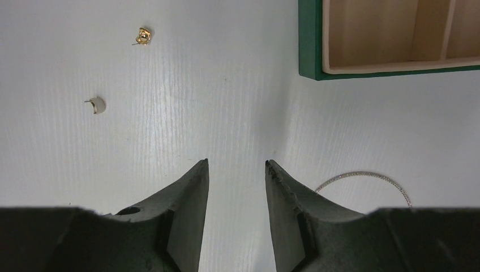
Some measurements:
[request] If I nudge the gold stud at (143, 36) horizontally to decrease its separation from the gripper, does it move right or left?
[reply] right
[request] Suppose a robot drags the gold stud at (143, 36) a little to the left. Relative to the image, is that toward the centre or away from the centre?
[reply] away from the centre
